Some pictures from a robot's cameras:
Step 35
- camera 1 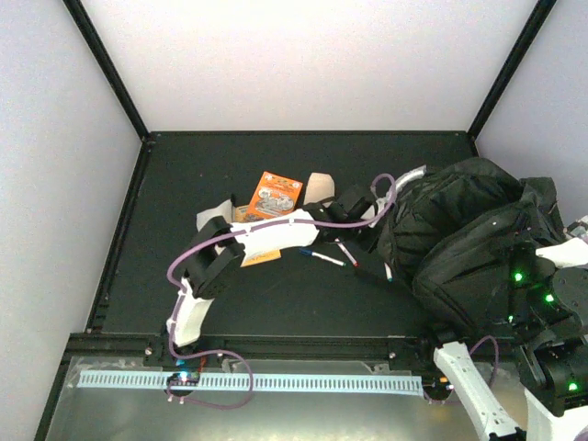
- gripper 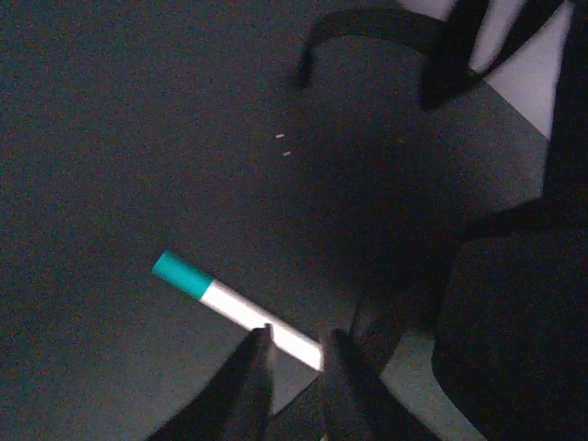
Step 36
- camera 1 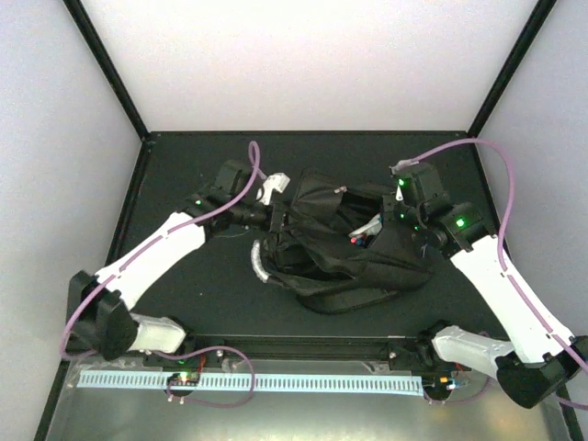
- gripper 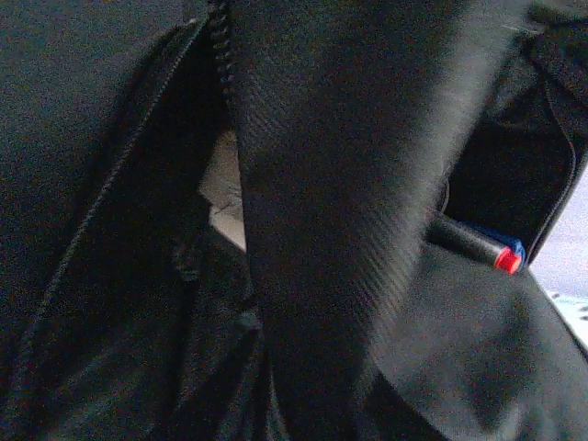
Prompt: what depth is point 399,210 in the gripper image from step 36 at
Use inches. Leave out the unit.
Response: 2.6

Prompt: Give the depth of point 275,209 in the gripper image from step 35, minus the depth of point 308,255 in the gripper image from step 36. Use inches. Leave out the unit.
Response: 6.4

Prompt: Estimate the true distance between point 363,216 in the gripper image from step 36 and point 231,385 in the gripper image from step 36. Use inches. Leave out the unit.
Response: 1.5

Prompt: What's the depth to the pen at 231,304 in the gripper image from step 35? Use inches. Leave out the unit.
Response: 8.2

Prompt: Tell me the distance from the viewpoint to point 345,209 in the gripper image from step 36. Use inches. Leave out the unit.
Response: 2.7

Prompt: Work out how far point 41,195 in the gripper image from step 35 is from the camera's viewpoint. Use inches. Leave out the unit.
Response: 7.3

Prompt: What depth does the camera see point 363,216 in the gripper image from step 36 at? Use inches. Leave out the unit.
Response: 2.6

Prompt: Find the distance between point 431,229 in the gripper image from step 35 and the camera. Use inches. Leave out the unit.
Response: 11.2

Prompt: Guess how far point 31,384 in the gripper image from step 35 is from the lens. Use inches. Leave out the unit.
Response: 6.4

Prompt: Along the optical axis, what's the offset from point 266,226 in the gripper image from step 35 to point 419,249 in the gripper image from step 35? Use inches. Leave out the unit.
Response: 1.7

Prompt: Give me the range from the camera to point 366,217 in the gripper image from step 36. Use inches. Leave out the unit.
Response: 2.6

